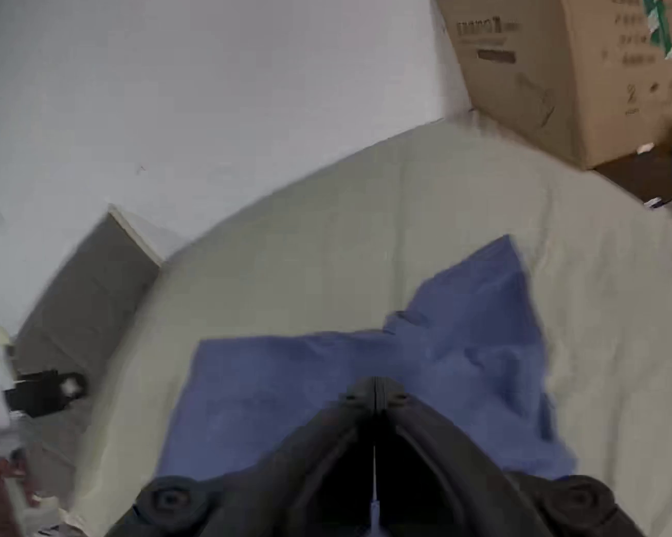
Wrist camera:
Can you see whether the surface at column 318, row 166 or the surface at column 256, row 71 is farther from the camera? Reply in plain English. -> It would be the surface at column 318, row 166.
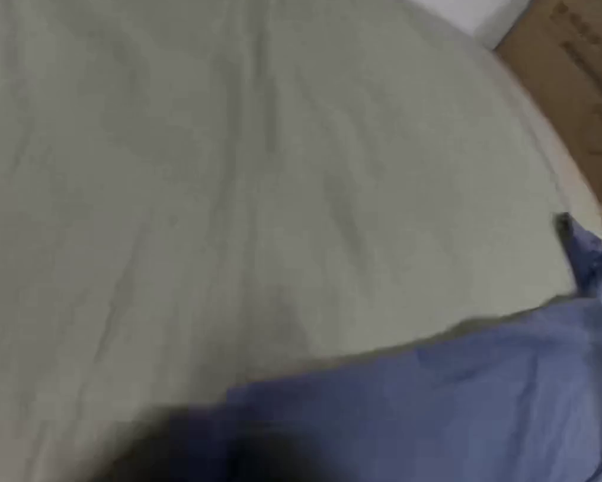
Can you see whether the surface at column 102, row 194 or the surface at column 352, row 300 is farther from the camera? Reply in plain English. -> It would be the surface at column 352, row 300.
